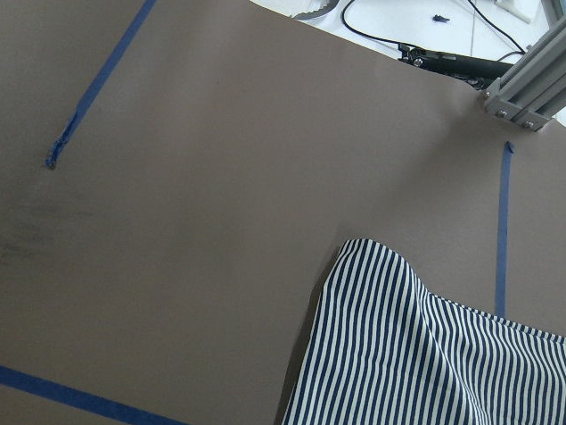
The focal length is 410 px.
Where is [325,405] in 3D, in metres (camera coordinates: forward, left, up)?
(0.299, -0.031, -0.140)

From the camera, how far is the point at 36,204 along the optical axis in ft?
1.03

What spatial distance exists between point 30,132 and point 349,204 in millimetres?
274

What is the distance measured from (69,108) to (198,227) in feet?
0.50

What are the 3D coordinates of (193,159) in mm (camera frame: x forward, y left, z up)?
(358, 77, 46)

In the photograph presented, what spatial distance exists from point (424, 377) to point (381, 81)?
29.3 cm

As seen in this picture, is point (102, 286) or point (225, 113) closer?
point (102, 286)

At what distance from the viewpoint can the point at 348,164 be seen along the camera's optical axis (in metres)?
0.39

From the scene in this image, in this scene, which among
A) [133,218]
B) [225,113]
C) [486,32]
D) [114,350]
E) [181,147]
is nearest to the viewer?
[114,350]

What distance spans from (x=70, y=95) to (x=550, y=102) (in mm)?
460

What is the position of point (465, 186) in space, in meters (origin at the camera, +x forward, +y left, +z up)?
(0.411, -0.181, 0.026)

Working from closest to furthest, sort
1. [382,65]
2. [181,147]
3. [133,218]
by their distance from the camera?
[133,218]
[181,147]
[382,65]

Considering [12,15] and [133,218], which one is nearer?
[133,218]

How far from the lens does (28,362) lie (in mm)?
272

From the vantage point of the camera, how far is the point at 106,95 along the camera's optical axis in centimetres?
36.4

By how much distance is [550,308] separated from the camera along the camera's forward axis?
378 mm

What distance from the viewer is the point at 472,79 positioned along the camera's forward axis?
55.6cm

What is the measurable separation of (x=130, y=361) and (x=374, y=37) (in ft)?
1.80

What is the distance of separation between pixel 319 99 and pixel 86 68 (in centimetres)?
21.8

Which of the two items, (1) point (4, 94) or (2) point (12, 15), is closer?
(1) point (4, 94)

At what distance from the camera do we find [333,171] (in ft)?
1.26

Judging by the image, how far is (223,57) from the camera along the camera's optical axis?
1.342ft

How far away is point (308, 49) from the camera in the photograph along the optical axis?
43.8 cm
